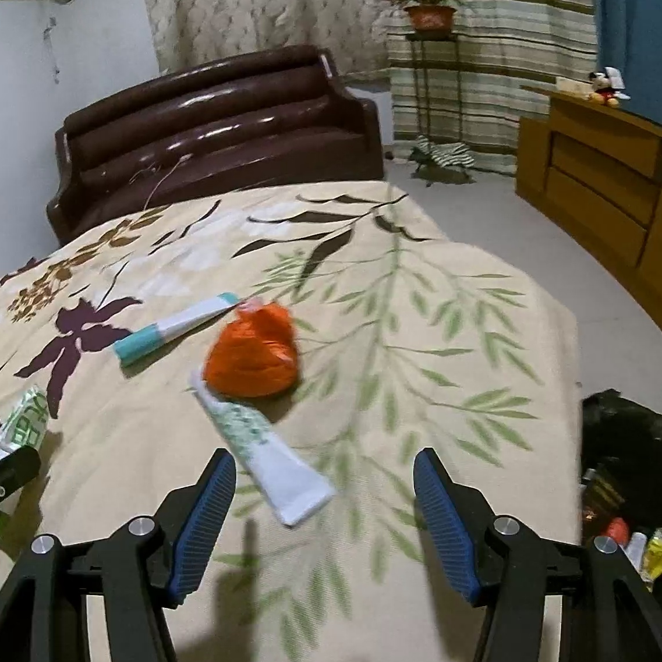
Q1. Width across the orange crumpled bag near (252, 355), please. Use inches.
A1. roughly 1.7 in

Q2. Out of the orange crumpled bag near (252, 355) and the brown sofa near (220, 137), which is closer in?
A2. the orange crumpled bag

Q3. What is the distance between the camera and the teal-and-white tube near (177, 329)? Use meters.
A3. roughly 0.211 m

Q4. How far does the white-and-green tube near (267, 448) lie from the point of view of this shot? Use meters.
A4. roughly 0.147 m

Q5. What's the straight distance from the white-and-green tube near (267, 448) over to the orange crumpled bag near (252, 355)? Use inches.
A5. roughly 1.6 in

